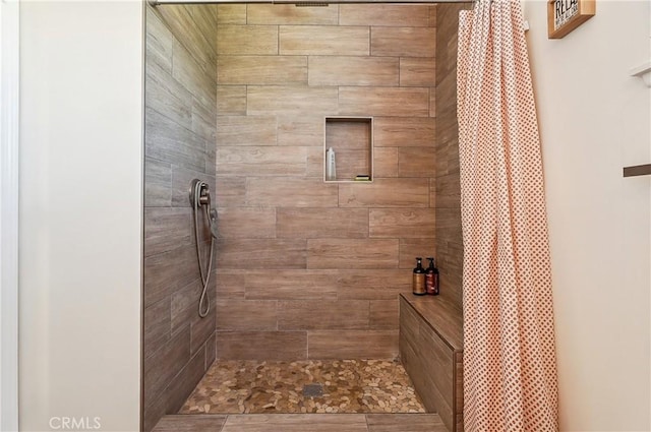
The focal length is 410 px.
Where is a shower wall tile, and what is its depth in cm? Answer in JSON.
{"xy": [383, 15], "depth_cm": 264.0}
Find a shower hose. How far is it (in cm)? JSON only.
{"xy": [198, 253], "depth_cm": 228.4}
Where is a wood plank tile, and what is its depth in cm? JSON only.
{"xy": [291, 285], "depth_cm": 265.4}
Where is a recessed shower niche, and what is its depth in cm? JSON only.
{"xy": [349, 148], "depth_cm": 275.3}
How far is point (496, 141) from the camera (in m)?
1.583
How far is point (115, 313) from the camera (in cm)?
173.4
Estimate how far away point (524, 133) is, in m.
1.594
